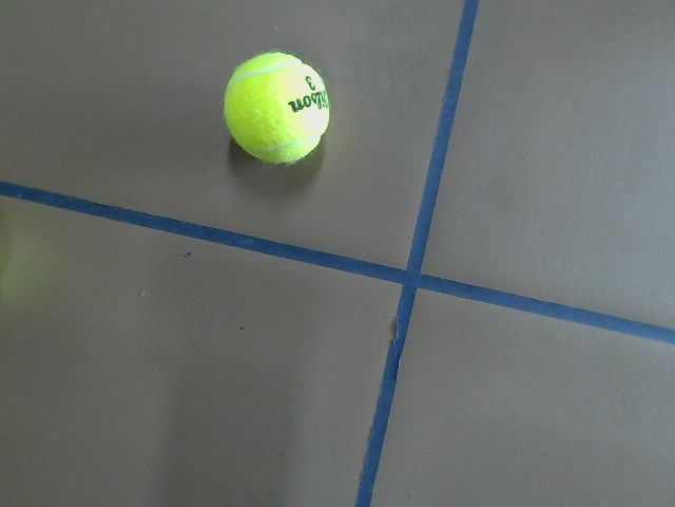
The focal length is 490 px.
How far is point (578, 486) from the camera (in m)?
0.337
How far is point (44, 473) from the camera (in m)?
0.343
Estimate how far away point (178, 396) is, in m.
0.345
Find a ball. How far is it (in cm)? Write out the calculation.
Location: (277, 106)
Endpoints: (229, 82), (323, 132)
Size in the image = √((323 − 229)² + (132 − 82)²) = 106 px
True size ≈ 6.5 cm
Distance from the camera = focal length × true size ÷ size in the image = 490 × 6.5 ÷ 106 = 30.0 cm
